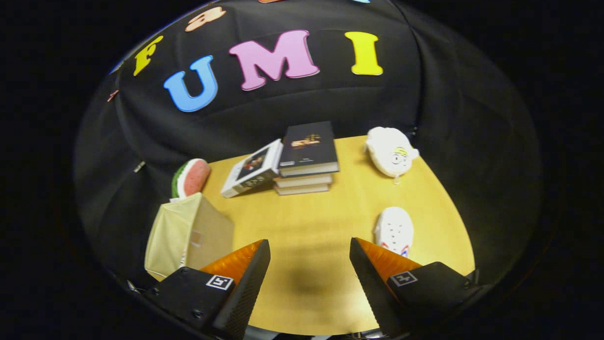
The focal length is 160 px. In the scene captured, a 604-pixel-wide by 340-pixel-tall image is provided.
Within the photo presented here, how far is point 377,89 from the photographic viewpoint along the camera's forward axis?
68.5 cm

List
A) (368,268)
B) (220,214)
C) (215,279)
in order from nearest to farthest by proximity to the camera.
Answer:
(215,279) < (368,268) < (220,214)

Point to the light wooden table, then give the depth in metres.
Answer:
(310, 231), 0.397 metres

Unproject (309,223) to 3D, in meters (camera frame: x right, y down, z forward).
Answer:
(0.019, 0.167, 0.418)

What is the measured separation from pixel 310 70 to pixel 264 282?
92.2cm

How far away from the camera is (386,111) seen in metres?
0.771

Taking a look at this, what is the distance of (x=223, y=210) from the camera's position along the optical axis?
533 mm

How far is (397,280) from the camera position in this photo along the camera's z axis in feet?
0.184

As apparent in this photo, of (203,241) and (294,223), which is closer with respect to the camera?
(203,241)

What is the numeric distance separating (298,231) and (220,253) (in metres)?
0.231

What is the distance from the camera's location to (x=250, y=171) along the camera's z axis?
1.704 feet

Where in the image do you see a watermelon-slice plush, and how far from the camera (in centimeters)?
(191, 177), 61.5 centimeters

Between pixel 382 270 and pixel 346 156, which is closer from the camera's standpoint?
pixel 382 270

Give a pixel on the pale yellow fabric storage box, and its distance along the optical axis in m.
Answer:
(187, 236), 0.258 m

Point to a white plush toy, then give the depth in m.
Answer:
(391,152), 0.440 m

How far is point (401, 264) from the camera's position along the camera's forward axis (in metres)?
0.078

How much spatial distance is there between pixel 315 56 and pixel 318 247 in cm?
85.8

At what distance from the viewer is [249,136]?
2.806 feet

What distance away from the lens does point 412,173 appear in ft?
1.500

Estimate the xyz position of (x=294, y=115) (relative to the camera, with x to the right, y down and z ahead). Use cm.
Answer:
(-4.3, -32.2, 78.8)

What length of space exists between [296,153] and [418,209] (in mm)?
403
